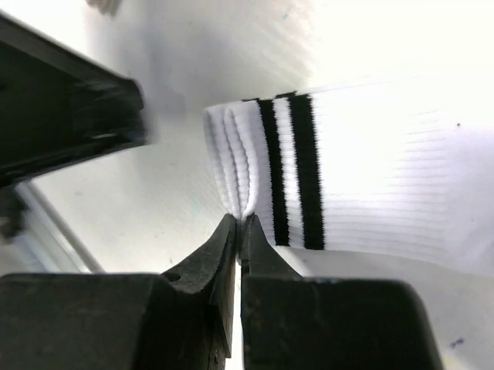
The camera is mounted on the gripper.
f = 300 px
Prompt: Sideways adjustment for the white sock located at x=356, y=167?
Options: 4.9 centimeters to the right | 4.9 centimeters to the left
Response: 4.9 centimeters to the right

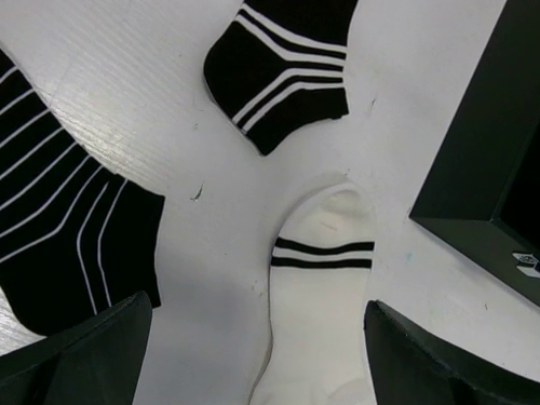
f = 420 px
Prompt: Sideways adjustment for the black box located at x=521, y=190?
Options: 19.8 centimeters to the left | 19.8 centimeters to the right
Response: 19.8 centimeters to the right

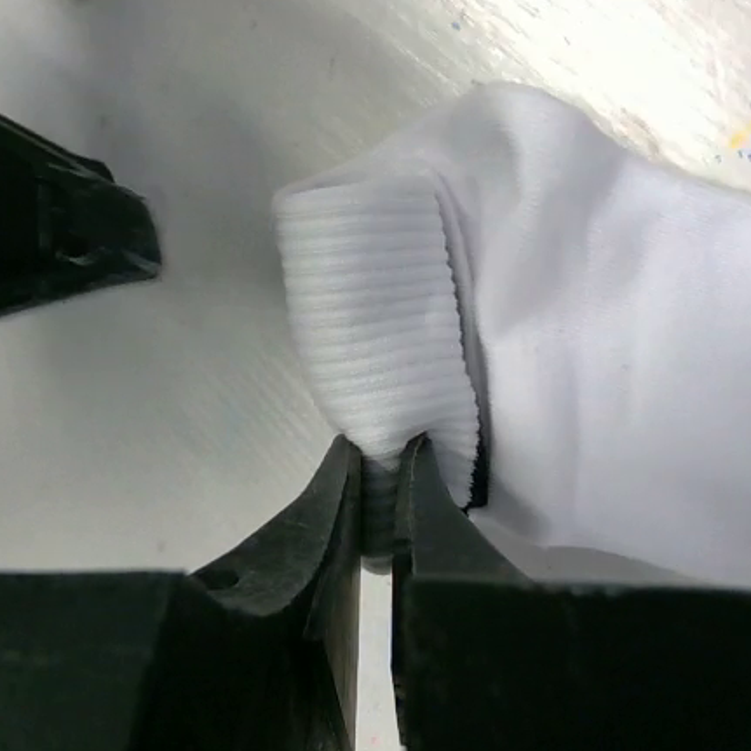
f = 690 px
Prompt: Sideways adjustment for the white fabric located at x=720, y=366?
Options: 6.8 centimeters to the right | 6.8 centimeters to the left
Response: 6.8 centimeters to the right

